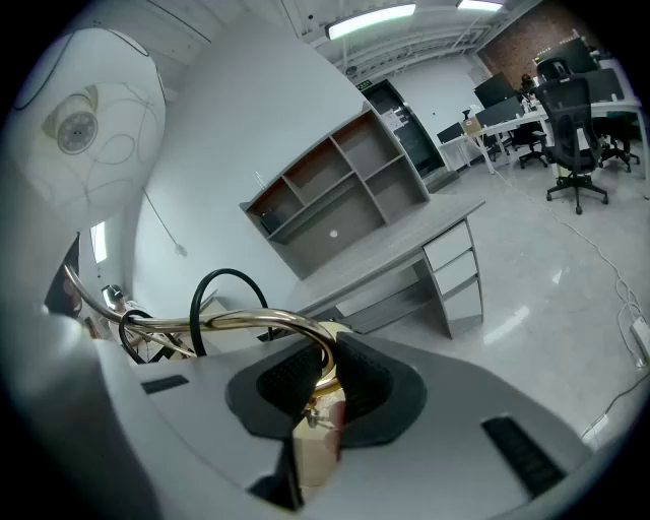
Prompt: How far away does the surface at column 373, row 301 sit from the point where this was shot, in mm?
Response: Maybe 944 mm.

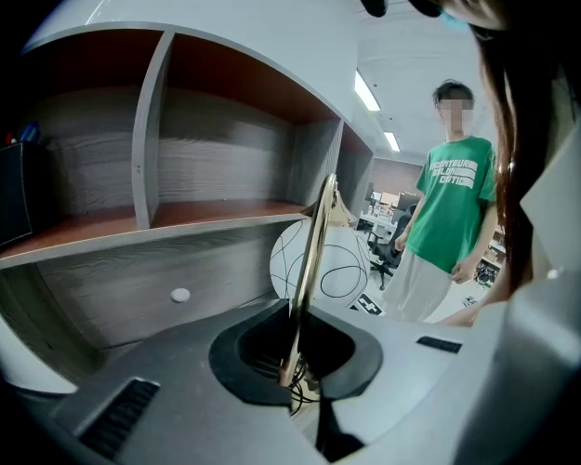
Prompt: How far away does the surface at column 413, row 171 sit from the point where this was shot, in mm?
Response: Maybe 3351 mm.

